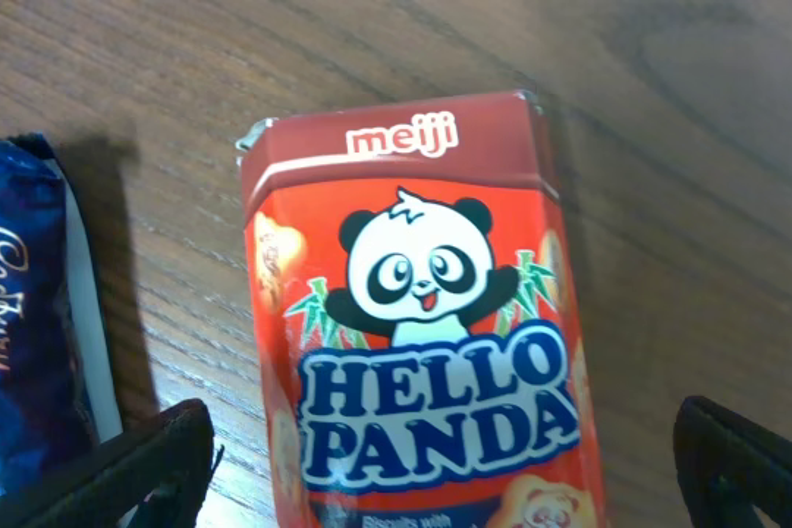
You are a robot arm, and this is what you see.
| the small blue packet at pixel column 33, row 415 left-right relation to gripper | left |
